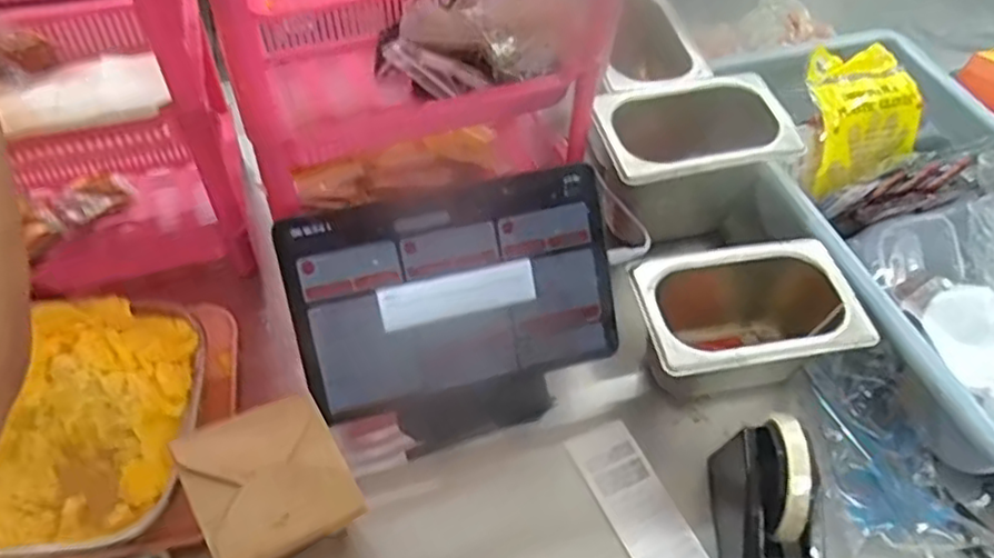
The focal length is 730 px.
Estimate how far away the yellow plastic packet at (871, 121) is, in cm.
74.6
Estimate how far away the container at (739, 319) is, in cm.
62.8
